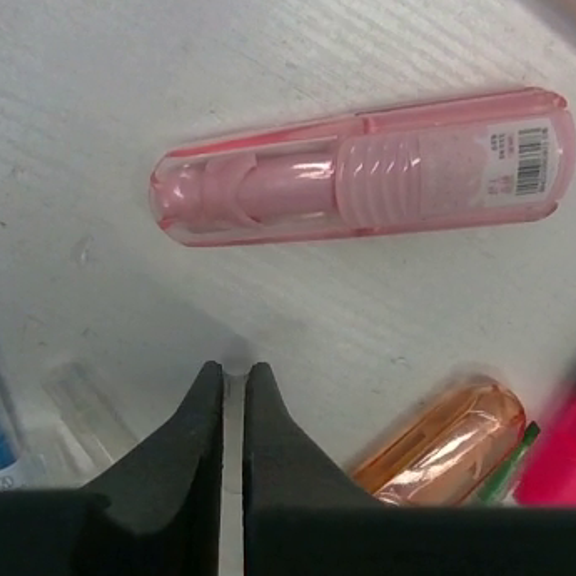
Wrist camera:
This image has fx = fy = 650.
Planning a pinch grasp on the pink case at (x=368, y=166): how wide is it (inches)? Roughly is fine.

My estimate is 1 inch.

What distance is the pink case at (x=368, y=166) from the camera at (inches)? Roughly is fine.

The pink case at (x=368, y=166) sits about 5 inches away.

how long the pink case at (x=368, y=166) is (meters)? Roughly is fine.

close to 0.08 meters

